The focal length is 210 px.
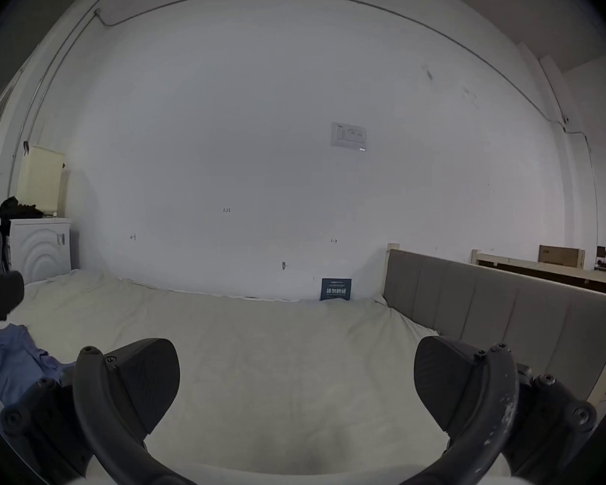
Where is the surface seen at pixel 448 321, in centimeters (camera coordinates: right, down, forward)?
(49.5, 27.2, 57.8)

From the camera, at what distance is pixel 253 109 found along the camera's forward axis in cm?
107.2

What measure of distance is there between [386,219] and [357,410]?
1.07 meters

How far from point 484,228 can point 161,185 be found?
238.4cm

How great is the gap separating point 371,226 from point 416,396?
3.161ft

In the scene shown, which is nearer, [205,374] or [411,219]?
[205,374]

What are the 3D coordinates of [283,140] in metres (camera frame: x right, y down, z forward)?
(-0.108, -0.580, 1.111)

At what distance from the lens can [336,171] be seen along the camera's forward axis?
115.9cm

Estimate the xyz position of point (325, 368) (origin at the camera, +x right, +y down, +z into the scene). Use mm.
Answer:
(64, 347, 514)

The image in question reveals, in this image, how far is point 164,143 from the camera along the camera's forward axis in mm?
1019

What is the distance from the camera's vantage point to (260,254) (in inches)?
44.96

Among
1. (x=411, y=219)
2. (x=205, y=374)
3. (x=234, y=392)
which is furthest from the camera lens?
(x=411, y=219)

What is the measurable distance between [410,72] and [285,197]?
4.795 ft

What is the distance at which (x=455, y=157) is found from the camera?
49.35 inches

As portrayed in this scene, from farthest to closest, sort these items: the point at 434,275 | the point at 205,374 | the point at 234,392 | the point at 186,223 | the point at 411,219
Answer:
the point at 411,219
the point at 186,223
the point at 434,275
the point at 205,374
the point at 234,392

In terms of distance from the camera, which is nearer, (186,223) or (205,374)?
(205,374)

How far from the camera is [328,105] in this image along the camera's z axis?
112.3 cm

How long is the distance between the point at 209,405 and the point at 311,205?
3.356ft

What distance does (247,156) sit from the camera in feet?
3.59

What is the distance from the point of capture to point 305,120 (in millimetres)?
1115

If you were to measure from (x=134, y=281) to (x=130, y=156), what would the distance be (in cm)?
80.9

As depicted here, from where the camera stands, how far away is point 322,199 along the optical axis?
45.69 inches

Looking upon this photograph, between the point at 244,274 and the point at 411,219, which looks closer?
the point at 244,274
